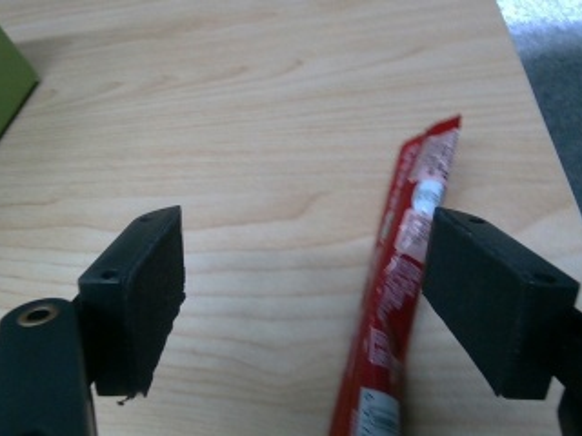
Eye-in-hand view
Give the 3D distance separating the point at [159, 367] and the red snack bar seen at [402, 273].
Around 3.5 in, point to point.

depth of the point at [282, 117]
7.9 in.

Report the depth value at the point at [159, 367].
It's roughly 5.3 in from the lens.

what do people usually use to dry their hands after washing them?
a towel

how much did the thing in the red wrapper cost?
i can't tell its price from the photo.

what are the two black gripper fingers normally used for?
they're used to grab and hold things.

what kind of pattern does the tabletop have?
light wood grain

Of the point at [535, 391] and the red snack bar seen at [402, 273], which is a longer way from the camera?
Probably the red snack bar seen at [402, 273].

